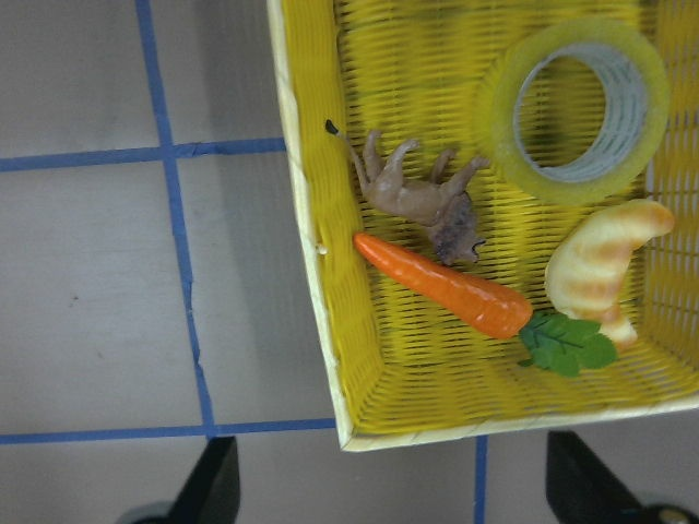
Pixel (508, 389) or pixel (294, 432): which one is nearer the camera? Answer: pixel (508, 389)
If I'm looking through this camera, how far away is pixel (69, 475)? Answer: approximately 45.4 cm
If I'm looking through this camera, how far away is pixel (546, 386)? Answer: approximately 37.3 cm
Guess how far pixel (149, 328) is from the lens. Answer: approximately 41.0 cm
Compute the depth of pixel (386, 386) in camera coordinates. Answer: approximately 38.3 cm
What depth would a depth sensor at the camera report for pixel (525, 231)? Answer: approximately 38.1 cm
